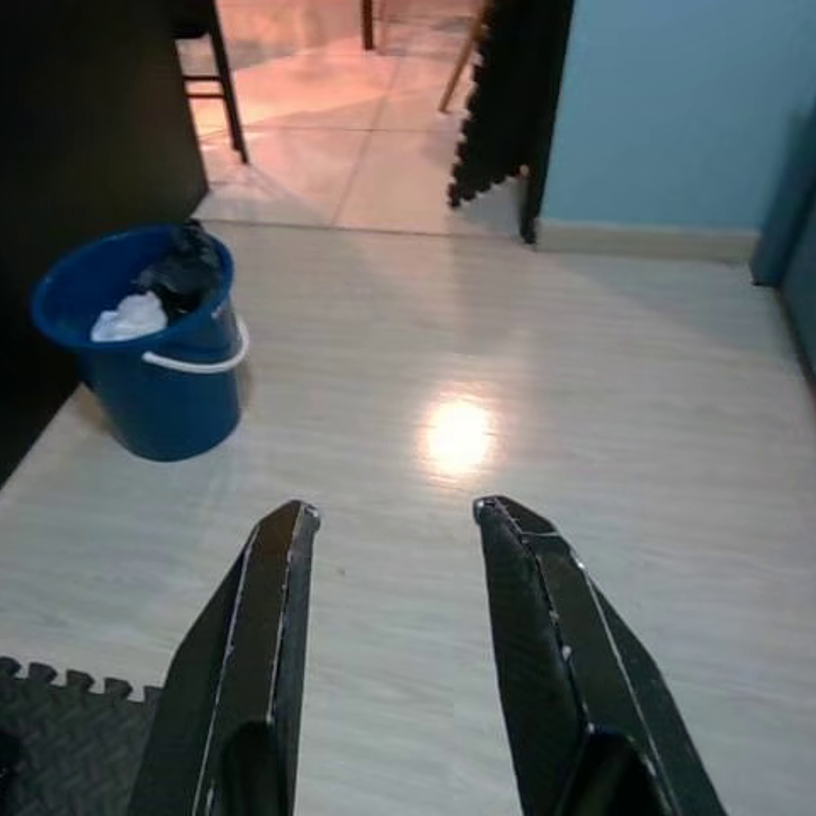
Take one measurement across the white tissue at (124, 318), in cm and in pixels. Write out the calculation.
True span ≈ 11.5 cm
Edges: (91, 328), (162, 308)
Span in pixels = √((162 − 91)² + (328 − 308)²) = 74 px
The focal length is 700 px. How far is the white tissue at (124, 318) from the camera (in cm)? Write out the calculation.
Distance from the camera = focal length × true span / span in pixels = 700 × 11.5 / 74 = 108.8 cm
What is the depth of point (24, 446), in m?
1.139
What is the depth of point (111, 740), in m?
0.823
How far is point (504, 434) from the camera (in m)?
1.111
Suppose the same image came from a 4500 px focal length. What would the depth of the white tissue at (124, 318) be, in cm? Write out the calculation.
Distance from the camera = focal length × true span / span in pixels = 4500 × 11.5 / 74 = 699.3 cm
